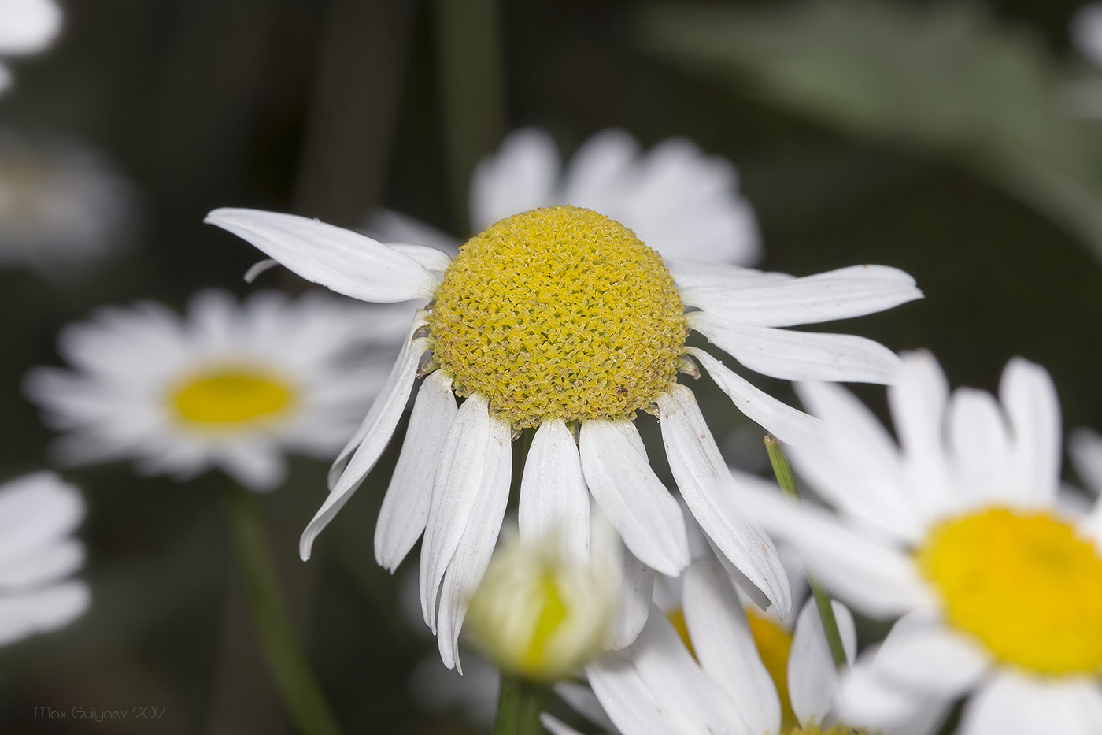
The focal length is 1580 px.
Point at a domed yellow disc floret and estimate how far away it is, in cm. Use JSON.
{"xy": [560, 319], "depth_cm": 8.2}
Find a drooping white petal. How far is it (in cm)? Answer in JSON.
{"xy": [475, 541], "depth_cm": 7.8}
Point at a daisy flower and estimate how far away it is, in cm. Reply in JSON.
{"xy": [571, 383], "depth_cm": 8.2}
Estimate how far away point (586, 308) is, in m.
0.082
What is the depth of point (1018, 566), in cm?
6.9
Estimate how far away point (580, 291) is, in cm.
8.2
